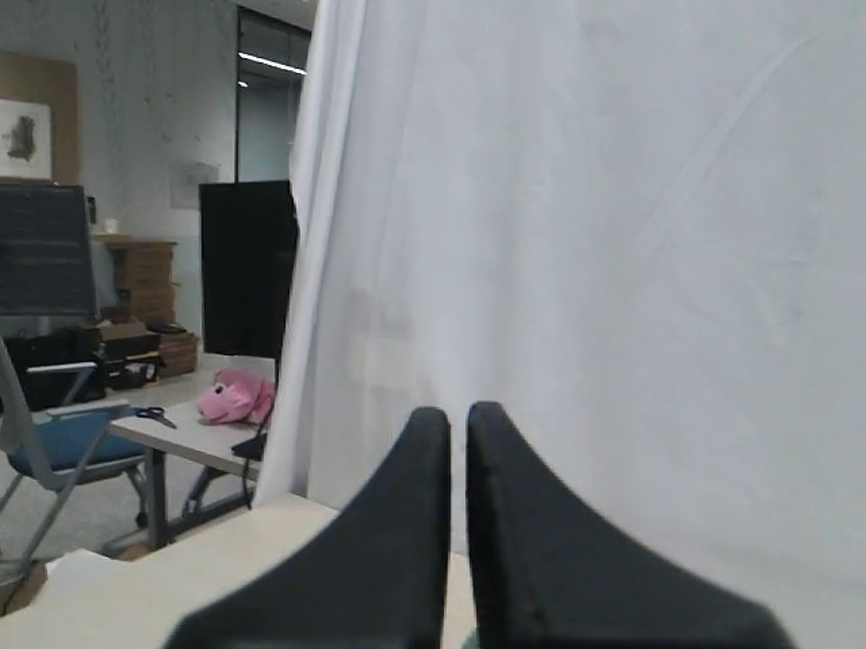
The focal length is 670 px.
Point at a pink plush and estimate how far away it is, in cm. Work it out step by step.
Position in the image: (238, 395)
Edge pixels: (236, 368), (236, 421)
Size in pixels = 421 - 368 = 53 px
Real size ≈ 11.3 cm
Distance from the camera = focal length · real size / size in pixels = 670 · 11.3 / 53 = 142.8 cm
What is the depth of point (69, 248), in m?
1.48
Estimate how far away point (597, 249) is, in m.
0.81
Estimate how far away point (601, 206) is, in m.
0.81
